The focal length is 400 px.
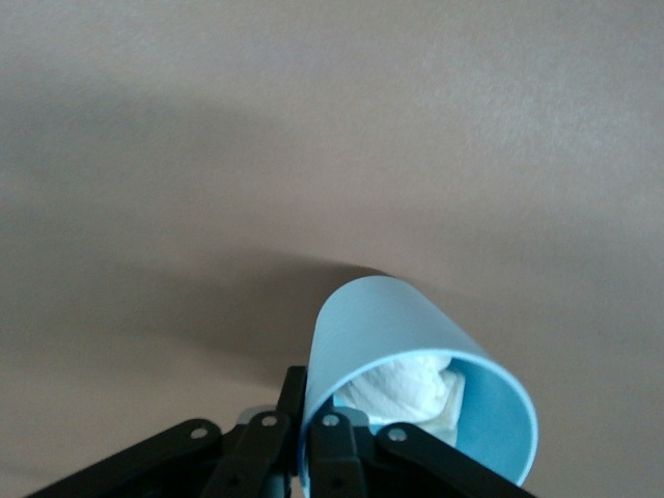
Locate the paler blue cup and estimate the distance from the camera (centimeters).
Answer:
(395,332), 12.8 centimeters

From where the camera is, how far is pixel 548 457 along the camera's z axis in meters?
0.233

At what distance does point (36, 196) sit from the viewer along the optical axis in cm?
18.1

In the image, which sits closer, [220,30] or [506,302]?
[220,30]

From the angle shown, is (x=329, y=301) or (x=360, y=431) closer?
(x=360, y=431)

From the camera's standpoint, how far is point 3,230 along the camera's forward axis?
18.6 cm

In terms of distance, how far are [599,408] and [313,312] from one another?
0.169 meters

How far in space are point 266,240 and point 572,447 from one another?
8.33 inches

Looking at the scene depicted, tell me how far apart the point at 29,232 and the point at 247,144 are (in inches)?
4.41

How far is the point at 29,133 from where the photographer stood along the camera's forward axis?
172 mm

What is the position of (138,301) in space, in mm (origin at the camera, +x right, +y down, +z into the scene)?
(-97, 24, 198)

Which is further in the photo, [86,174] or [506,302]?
[506,302]

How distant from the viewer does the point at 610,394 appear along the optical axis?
21.9cm

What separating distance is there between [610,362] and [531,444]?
0.398 ft

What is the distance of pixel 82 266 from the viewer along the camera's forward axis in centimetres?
19.2

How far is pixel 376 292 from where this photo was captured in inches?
6.69

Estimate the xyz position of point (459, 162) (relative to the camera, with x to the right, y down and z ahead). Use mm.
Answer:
(55, -40, 178)

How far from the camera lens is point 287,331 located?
0.203 metres
